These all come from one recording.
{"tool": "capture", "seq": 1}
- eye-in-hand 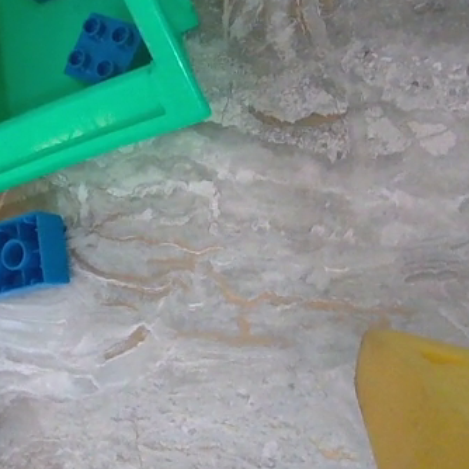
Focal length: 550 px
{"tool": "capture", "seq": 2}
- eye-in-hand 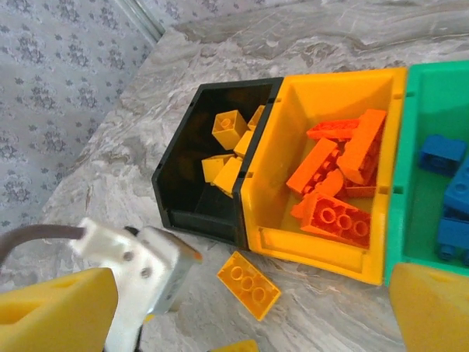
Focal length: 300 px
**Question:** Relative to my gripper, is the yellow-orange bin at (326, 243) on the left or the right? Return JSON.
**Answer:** {"value": "right"}

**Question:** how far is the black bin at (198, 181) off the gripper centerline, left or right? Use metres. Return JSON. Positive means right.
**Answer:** {"right_m": -0.066}

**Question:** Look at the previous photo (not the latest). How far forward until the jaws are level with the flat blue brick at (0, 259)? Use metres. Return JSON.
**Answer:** {"value_m": 0.133}

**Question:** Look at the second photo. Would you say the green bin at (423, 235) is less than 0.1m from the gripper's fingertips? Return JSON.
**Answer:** {"value": false}

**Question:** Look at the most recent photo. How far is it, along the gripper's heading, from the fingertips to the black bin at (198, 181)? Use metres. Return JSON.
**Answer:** {"value_m": 0.275}

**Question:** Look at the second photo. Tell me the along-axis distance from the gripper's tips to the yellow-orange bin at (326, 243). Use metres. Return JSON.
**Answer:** {"value_m": 0.128}

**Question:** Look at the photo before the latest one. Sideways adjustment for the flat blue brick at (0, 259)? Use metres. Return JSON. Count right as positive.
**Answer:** {"right_m": -0.071}

